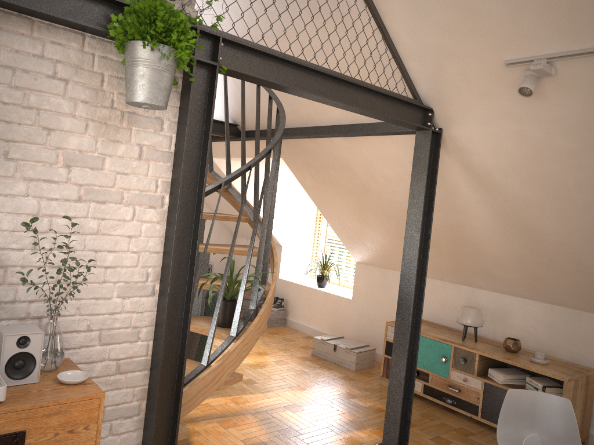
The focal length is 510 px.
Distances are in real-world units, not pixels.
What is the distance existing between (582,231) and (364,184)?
1907mm

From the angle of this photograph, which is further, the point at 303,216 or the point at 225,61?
the point at 303,216

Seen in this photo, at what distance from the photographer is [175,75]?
246 cm

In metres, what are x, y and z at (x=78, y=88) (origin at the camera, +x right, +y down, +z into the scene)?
(-0.93, -0.48, 2.18)

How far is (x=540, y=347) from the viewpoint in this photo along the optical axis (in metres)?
4.61

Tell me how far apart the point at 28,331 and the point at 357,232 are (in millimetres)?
4199

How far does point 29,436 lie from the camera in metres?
1.72

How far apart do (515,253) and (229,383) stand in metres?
2.67

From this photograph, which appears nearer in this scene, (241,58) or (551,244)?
(241,58)

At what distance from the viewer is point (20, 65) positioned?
2030 millimetres

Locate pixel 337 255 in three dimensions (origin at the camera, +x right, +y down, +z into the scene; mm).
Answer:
(581, 796, 7412)

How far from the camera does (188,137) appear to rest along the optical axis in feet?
8.15

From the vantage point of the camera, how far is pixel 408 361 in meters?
3.76

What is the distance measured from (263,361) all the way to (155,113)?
149 inches

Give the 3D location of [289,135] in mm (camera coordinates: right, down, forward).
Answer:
(-74, -620, 4866)

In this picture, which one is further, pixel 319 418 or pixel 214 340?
pixel 214 340

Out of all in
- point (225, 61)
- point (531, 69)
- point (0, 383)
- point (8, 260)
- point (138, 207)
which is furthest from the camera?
point (531, 69)

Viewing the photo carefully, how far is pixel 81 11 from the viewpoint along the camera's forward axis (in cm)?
213

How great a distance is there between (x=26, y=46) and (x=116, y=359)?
140 centimetres

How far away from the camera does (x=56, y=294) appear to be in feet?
6.58

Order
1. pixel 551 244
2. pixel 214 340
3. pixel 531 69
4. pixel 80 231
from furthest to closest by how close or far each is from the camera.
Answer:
pixel 214 340, pixel 551 244, pixel 531 69, pixel 80 231

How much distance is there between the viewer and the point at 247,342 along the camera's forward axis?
309 cm

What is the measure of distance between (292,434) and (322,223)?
13.5ft
